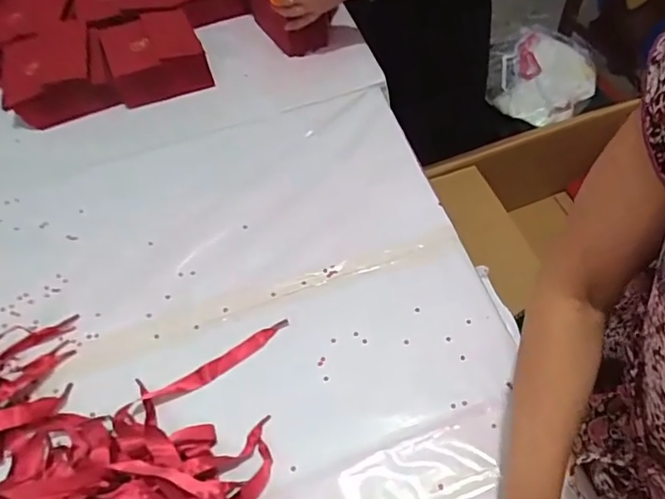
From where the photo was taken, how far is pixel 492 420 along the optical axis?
53.4 centimetres

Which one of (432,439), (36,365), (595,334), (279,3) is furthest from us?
(279,3)

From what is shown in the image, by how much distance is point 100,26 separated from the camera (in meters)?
0.951

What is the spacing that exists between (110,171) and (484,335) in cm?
59.8

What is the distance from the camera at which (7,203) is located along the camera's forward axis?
829 mm

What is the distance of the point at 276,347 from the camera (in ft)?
2.044

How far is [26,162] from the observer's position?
2.852 ft

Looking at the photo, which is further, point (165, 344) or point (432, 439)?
point (165, 344)

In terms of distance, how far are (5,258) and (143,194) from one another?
186 millimetres

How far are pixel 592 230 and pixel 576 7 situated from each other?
1.305 metres

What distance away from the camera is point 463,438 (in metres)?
0.533

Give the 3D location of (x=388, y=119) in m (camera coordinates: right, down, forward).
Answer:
(0.089, -0.200, 0.811)

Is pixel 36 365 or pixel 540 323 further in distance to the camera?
pixel 36 365

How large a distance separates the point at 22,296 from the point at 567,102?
1115 mm

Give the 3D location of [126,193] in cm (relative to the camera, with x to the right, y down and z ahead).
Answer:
(-28.9, -7.9, 81.1)

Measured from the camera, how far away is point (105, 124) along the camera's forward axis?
89.3 cm

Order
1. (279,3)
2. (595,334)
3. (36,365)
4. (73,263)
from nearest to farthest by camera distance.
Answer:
(595,334) → (36,365) → (73,263) → (279,3)

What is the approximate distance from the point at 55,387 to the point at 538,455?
1.723 feet

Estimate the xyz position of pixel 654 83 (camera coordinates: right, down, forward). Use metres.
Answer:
(0.176, -0.091, 0.268)

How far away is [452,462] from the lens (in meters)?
0.523

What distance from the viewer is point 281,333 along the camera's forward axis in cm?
63.1

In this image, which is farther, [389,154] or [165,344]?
[389,154]

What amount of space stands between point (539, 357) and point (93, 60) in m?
0.839
